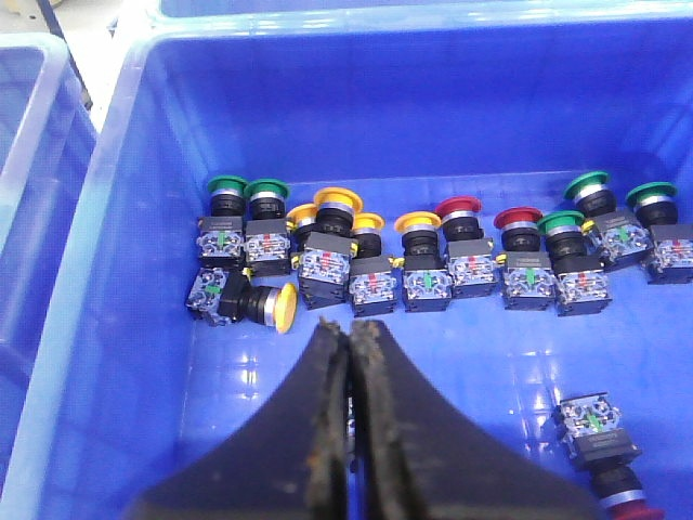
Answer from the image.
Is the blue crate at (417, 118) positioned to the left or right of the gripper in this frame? Right.
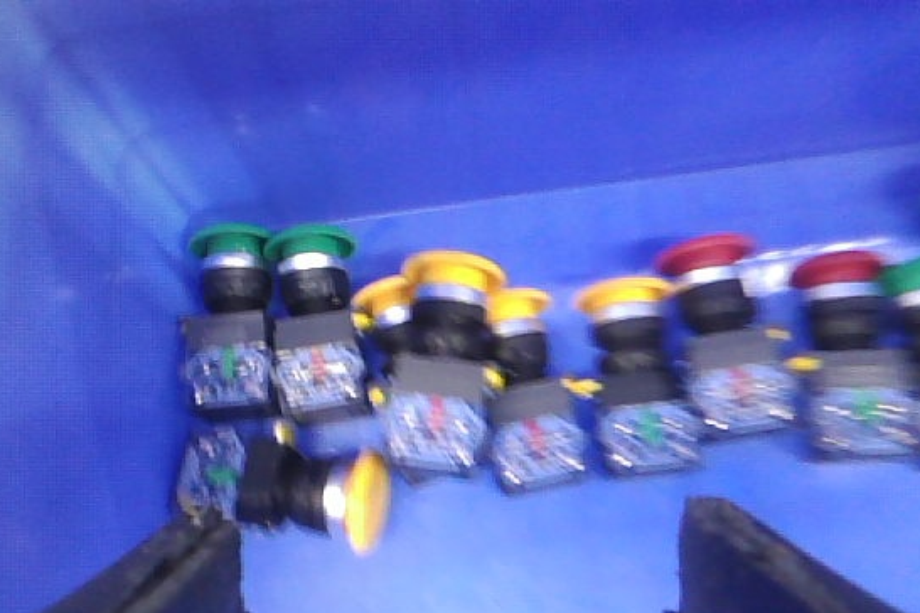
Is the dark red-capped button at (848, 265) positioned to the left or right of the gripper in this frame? Right.
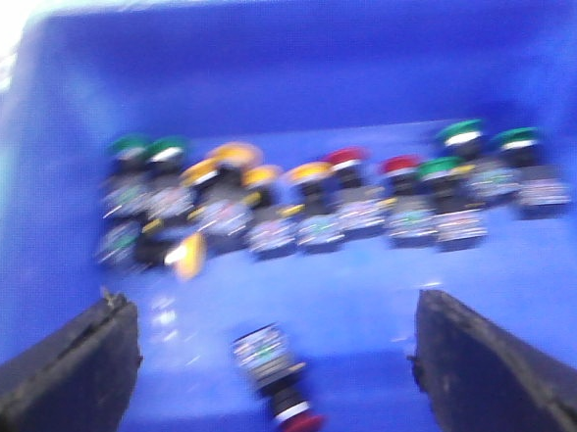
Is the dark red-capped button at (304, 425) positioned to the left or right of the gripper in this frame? Right.
